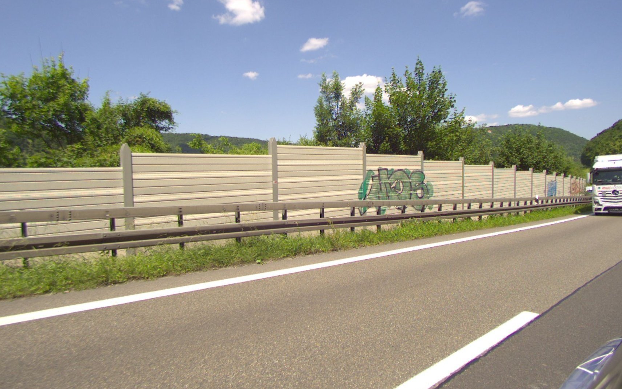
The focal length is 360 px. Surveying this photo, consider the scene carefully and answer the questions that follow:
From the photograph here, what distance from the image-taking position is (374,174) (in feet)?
44.2

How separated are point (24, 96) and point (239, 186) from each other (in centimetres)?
923

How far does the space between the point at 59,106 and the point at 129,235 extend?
910 cm

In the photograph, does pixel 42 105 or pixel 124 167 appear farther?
pixel 42 105

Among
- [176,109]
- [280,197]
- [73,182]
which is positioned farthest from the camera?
[176,109]

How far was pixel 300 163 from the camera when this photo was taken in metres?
11.1

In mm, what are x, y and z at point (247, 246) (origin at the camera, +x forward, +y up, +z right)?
(7970, -1096, -1398)

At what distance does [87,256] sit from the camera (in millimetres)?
7361

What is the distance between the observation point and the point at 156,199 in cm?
828

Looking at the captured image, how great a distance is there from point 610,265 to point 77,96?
17.3m

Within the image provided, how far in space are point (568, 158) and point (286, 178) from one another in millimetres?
42515

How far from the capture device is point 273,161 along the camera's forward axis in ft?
34.1

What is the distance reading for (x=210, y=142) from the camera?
15257 millimetres

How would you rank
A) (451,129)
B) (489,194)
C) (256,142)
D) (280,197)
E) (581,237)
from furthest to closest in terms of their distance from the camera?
(489,194) > (451,129) > (256,142) > (581,237) > (280,197)

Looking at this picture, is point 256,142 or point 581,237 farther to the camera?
point 256,142

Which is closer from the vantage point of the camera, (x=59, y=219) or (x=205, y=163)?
(x=59, y=219)

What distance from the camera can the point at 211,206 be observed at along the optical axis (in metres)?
7.67

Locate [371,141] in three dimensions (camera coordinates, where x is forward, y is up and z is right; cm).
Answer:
(1984, 278, 330)

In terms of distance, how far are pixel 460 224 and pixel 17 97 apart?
16520 millimetres

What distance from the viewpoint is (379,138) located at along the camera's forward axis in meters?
20.9

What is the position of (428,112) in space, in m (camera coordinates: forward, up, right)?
(17.75, 3.84, 5.69)

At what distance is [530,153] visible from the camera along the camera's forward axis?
35505 mm

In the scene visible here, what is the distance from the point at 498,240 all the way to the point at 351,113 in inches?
324
